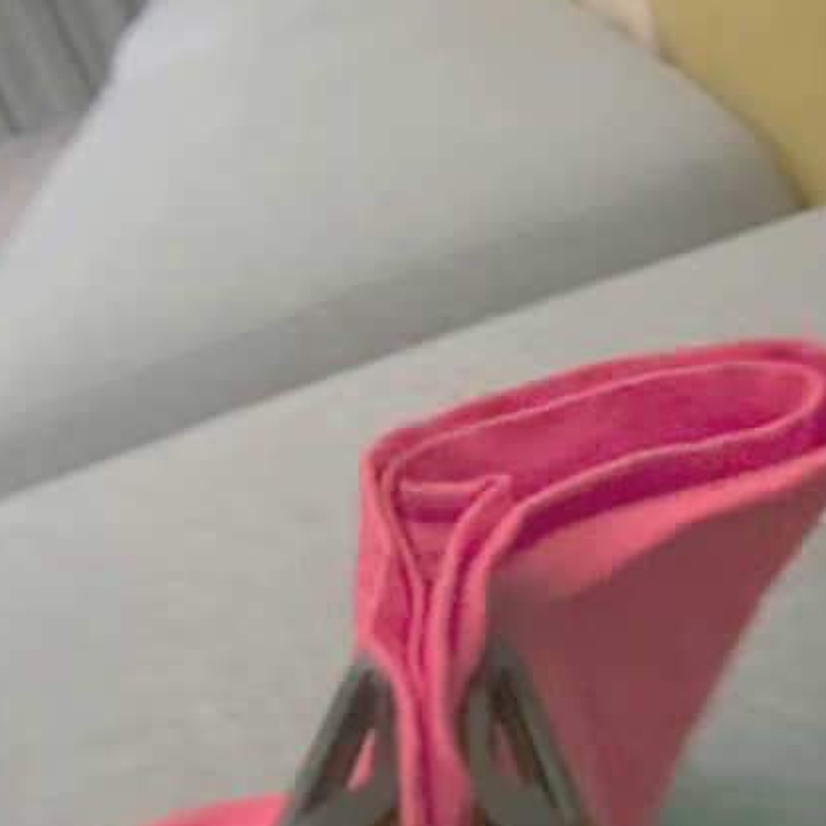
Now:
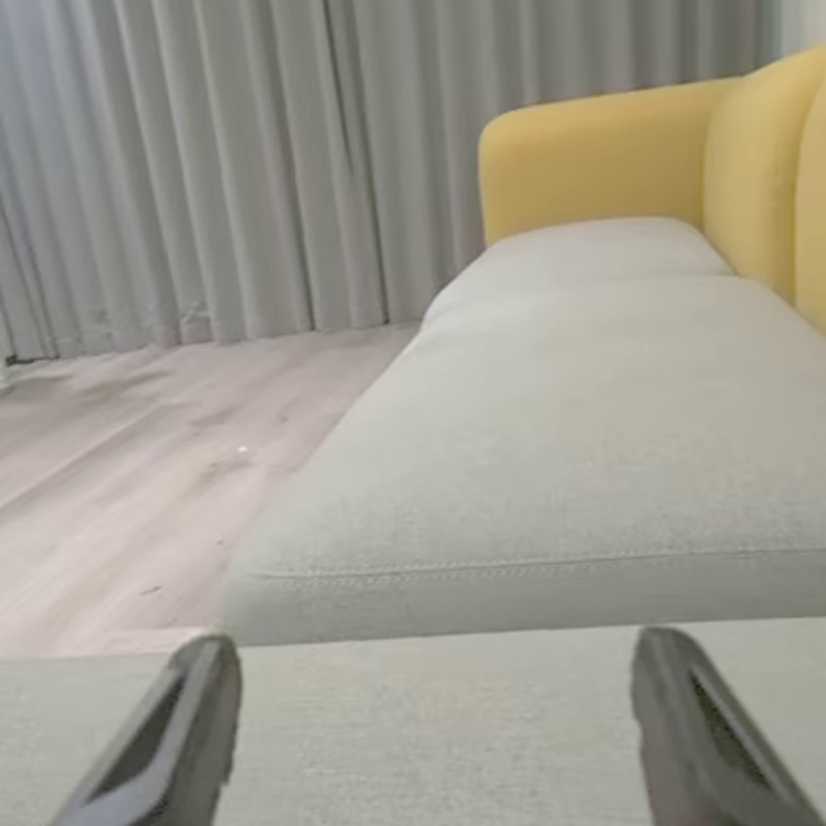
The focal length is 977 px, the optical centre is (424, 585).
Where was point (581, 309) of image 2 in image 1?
[268, 19]
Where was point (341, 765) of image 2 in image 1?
[0, 651]
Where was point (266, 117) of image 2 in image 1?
out of view
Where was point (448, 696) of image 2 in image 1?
[128, 522]
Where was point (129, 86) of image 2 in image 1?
out of view
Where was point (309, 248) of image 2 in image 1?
out of view
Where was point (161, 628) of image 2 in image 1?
out of view
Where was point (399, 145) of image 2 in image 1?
out of view
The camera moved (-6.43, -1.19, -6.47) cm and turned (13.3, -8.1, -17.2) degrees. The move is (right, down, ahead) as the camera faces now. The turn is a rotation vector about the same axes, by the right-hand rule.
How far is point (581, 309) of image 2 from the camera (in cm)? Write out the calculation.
Match in image 1: (268, 19)
Lens distortion: small
Without the rotation = (268, 19) rotated by (-13.3, 8.1, 17.2) degrees = (539, 290)
Shift in x = 539 - 581 = -42 px
Pixels from centre = 539 - 424 = 115 px
Depth = (focal length * move right - pixels from centre * move ahead) / shift = (977 * (-6.43) - 115 * (-6.47)) / (-42) = (-6282.11 - (-744.05)) / (-42) = -5538.06 / (-42) = 131.9 cm
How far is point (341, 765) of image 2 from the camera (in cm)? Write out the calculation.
Match in image 1: (0, 651)
Lens distortion: small
Without the rotation = (0, 651) rotated by (-13.3, 8.1, 17.2) degrees = (111, 766)
Shift in x = 111 - 341 = -230 px
Pixels from centre = 111 - 424 = -313 px
Depth = (focal length * move right - pixels from centre * move ahead) / shift = (977 * (-6.43) - (-313) * (-6.47)) / (-230) = (-6282.11 - 2025.11) / (-230) = -8307.22 / (-230) = 36.1 cm
